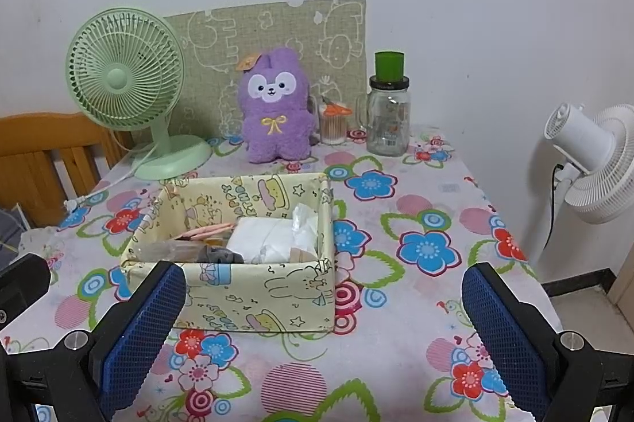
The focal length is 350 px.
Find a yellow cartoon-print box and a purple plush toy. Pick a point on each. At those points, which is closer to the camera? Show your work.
Yellow cartoon-print box: pixel (279, 298), depth ≈ 28.8 cm
Purple plush toy: pixel (279, 124), depth ≈ 62.2 cm
Comparison: 28.8 < 62.2
Closer to the camera: yellow cartoon-print box
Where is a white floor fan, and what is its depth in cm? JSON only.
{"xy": [611, 150], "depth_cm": 56.5}
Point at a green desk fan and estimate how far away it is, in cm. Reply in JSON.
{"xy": [126, 67], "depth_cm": 47.2}
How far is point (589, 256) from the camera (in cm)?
101.6
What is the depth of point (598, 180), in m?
0.583
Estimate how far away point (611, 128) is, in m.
0.586
